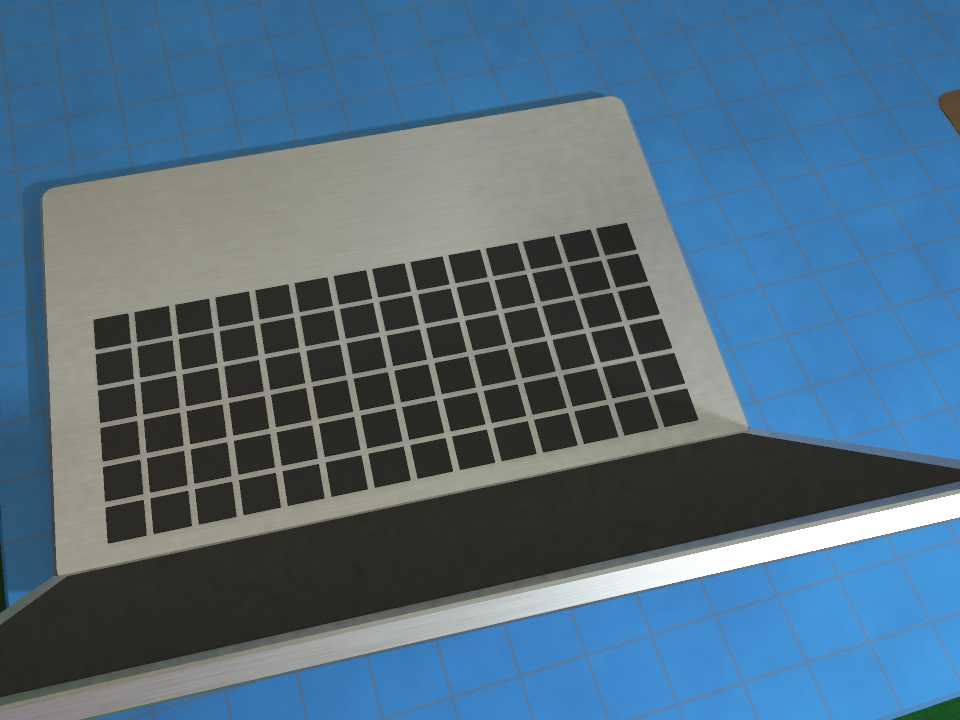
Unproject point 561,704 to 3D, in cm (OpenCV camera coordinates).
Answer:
(3.3, 14.0, 40.6)

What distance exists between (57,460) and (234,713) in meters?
0.136

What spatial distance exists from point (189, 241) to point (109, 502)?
5.37 inches

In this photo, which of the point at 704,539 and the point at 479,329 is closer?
the point at 704,539

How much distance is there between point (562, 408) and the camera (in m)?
0.455

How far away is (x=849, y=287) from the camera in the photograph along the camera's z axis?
50.3 centimetres

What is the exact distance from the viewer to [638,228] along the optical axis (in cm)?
50.2

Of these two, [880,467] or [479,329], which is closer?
[880,467]

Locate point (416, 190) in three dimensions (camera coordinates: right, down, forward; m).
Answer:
(-0.032, -0.087, 0.510)

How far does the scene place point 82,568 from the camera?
41.6cm

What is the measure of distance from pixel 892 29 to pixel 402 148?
30.3cm

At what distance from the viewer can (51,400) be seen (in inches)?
17.74

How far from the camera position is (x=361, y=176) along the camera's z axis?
1.683 ft

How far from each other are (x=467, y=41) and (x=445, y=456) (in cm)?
26.3

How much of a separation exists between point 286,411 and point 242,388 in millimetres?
24

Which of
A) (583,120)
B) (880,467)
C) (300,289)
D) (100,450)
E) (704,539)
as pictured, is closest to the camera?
(704,539)

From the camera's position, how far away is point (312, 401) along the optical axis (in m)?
0.453

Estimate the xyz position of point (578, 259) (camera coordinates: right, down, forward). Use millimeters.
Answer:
(49, -50, 491)

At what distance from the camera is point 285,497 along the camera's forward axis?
1.417 ft

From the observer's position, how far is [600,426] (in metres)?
0.450

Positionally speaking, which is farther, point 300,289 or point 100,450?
point 300,289

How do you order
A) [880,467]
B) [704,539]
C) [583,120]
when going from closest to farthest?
1. [704,539]
2. [880,467]
3. [583,120]

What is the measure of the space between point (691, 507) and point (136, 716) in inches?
9.66
